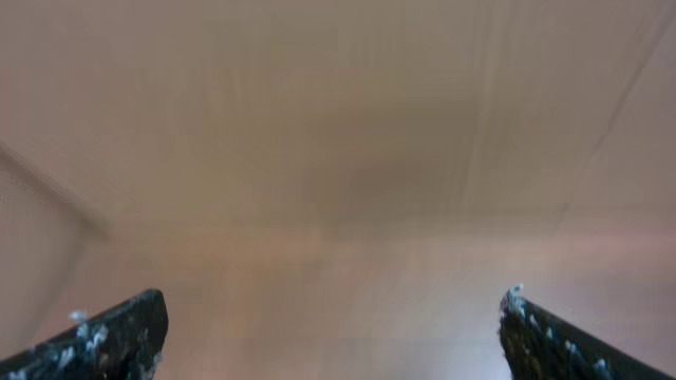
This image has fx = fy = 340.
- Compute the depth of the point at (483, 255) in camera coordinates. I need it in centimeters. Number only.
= 49.9
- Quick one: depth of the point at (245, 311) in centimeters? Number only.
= 52.9
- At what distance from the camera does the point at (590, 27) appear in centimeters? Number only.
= 29.9
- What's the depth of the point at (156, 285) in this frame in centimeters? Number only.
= 59.4
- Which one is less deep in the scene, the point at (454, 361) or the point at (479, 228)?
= point at (454, 361)
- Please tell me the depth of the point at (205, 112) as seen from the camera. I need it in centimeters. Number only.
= 42.9
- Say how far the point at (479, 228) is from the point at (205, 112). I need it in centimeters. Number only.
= 42.4
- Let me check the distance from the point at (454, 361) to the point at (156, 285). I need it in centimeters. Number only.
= 49.4
